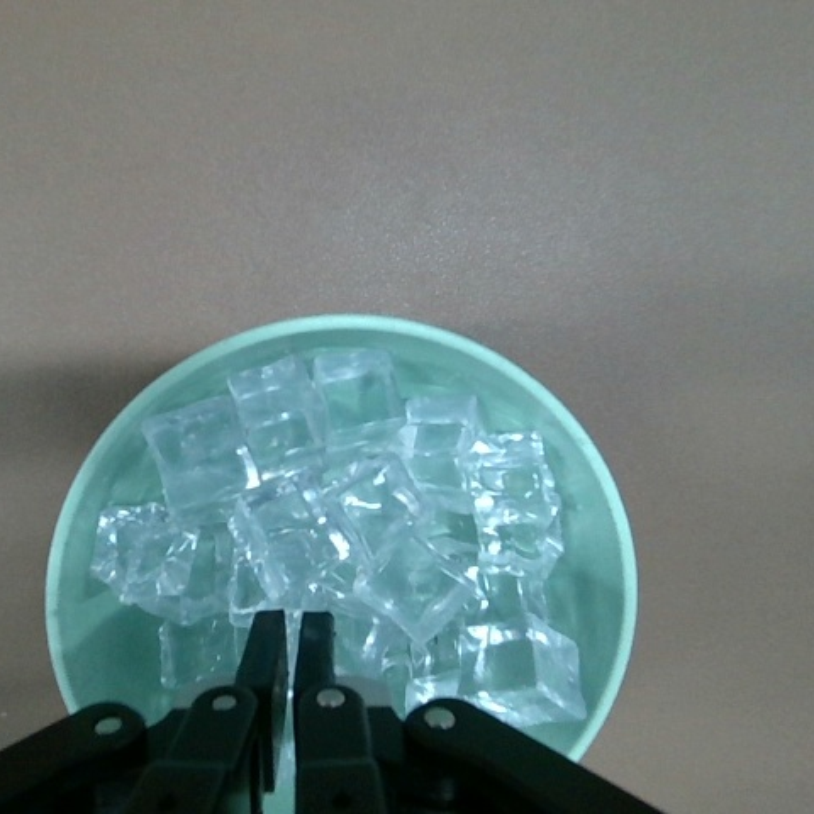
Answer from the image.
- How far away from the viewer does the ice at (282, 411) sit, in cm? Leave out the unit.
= 16.1
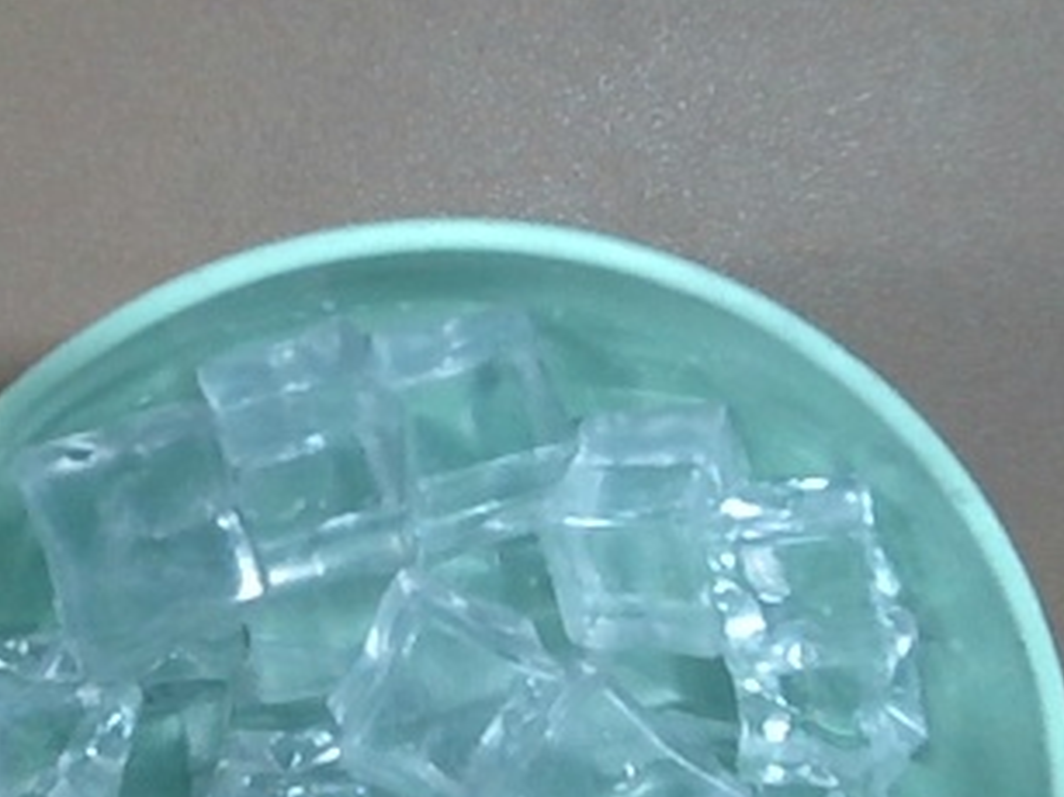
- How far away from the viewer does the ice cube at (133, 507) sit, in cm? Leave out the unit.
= 15.0
